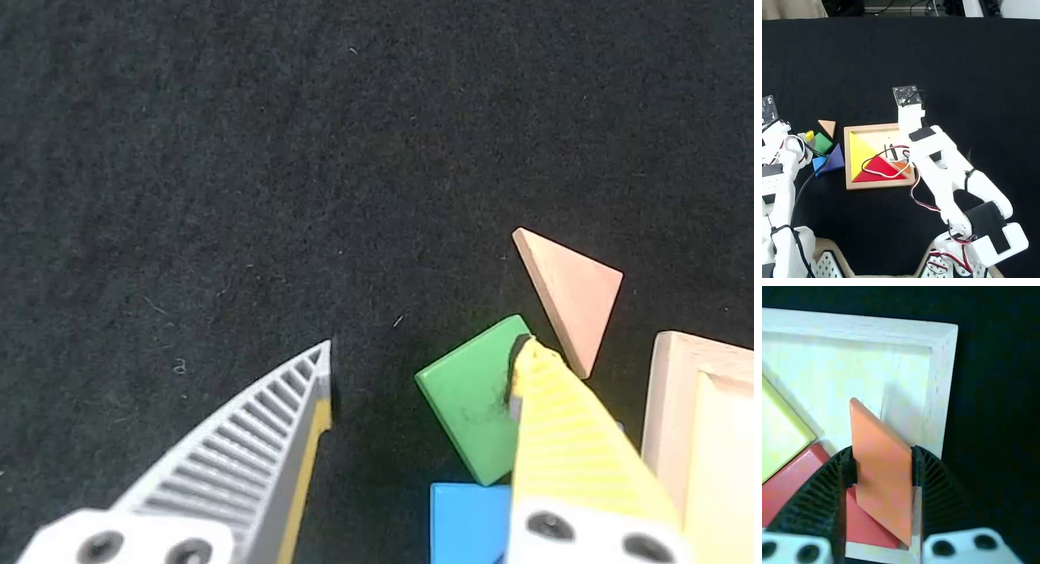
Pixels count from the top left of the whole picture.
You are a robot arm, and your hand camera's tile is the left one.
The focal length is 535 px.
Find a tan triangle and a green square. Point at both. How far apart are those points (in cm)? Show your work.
Tan triangle: pixel (572, 295), depth ≈ 16.4 cm
Green square: pixel (465, 394), depth ≈ 15.1 cm
Offset in the image plane ≈ 4.4 cm
Depth offset = 16.4 - 15.1 = 1.3 cm
Total distance = sqrt(offset in the image plane^2 + depth offset^2) = sqrt(4.4^2 + 1.3^2) = 4.6 cm
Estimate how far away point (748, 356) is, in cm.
16.2
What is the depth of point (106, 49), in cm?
17.1
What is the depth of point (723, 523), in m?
0.15
